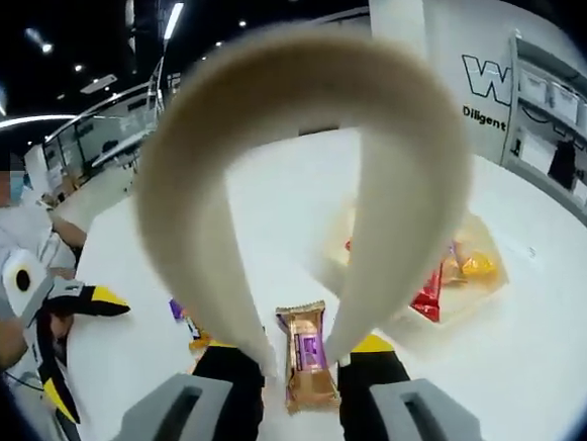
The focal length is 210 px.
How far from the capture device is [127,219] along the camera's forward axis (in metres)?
0.34

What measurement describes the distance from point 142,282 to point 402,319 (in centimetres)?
28.6

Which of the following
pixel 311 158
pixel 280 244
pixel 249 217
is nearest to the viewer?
pixel 280 244

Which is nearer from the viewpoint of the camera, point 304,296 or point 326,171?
point 304,296

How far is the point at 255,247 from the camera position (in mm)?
250

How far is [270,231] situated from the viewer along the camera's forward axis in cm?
27.4

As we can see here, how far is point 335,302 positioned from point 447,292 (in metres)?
0.12

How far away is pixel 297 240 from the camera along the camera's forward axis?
0.26m

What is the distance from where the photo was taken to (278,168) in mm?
459

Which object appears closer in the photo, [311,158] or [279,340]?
[279,340]

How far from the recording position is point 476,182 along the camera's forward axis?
0.38 meters

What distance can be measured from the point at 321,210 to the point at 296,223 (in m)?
0.04

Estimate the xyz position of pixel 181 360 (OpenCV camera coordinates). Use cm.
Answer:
(-9.6, 11.7, 13.3)

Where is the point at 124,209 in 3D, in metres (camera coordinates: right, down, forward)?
(-0.387, -0.030, 0.376)

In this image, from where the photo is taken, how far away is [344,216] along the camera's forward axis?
29.2 cm

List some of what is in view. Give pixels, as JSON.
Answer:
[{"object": "wrapped snack", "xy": [306, 369]}]

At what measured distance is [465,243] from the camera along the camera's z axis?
0.18 meters

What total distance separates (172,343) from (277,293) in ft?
0.37
